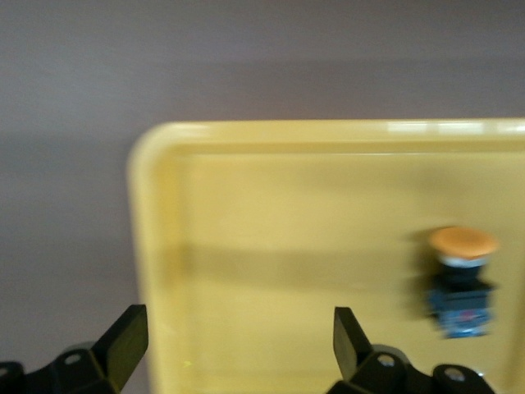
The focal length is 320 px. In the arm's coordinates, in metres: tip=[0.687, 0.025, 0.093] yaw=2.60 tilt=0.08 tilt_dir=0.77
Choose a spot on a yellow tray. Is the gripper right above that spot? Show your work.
Yellow tray: pixel (271, 223)
Spot straight below the gripper: (252, 250)
Gap right in the image ≈ 0.015 m
Gap up in the image ≈ 0.021 m
Image right, in the arm's axes = (cos(yaw), sin(yaw)) = (cos(2.60), sin(2.60)) = (-0.857, 0.516)
Image up, in the arm's axes = (-sin(yaw), cos(yaw)) = (-0.516, -0.857)
Move = gap right · image right + gap up · image up = 0.015 · (-0.857, 0.516) + 0.021 · (-0.516, -0.857) = (-0.024, -0.010) m
New position = tip + move = (0.687, 0.025) + (-0.024, -0.010) = (0.663, 0.015) m
Length of the move = √((-0.024)² + (-0.010)²) = 0.026 m
Lined up (within 0.02 m)? 0.026 ≥ 0.02, so no
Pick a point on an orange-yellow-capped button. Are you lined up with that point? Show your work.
Orange-yellow-capped button: pixel (465, 242)
Spot straight below the gripper: (252, 250)
Gap right in the image ≈ 0.158 m
Gap up in the image ≈ 0.010 m
Image right, in the arm's axes = (cos(yaw), sin(yaw)) = (cos(2.60), sin(2.60)) = (-0.857, 0.516)
Image up, in the arm's axes = (-sin(yaw), cos(yaw)) = (-0.516, -0.857)
Move = gap right · image right + gap up · image up = 0.158 · (-0.857, 0.516) + 0.010 · (-0.516, -0.857) = (-0.141, 0.073) m
New position = tip + move = (0.687, 0.025) + (-0.141, 0.073) = (0.546, 0.098) m
Length of the move = √((-0.141)² + 0.073²) = 0.159 m
Lined up (within 0.02 m)? 0.159 ≥ 0.02, so no
